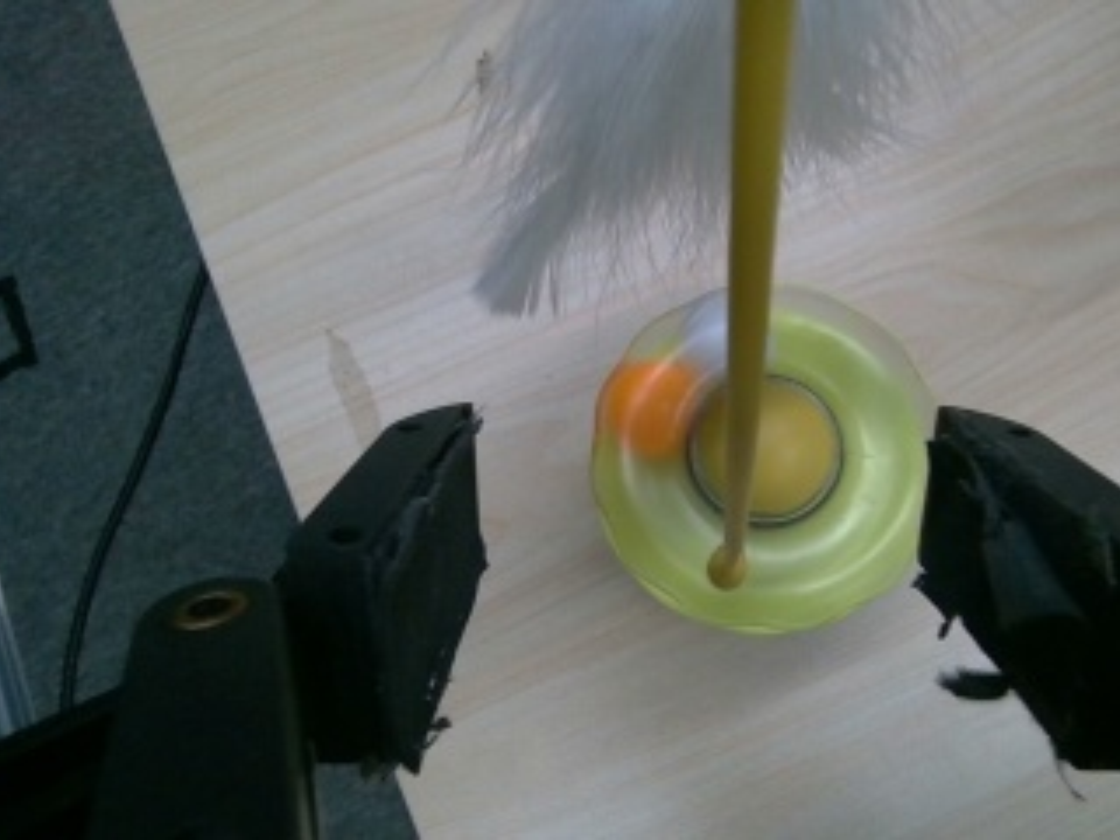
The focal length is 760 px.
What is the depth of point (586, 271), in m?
0.250
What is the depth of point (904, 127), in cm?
25.3
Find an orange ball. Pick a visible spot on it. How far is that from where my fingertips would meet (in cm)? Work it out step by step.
Where the fingertips would meet: pixel (701, 470), depth ~ 11.4 cm
Orange ball: pixel (649, 393), depth ~ 18.2 cm
Ahead = object depth - fingertip depth = 18.2 - 11.4 = 6.8 cm
Right of the fingertips ~ -0.7 cm
Down from the fingertips ~ -1.4 cm
Total distance = sqrt(ahead**2 + right**2 + down**2) = sqrt(6.8**2 + (-0.7)**2 + (-1.4)**2) = 7.0 cm
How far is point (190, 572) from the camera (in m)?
0.886
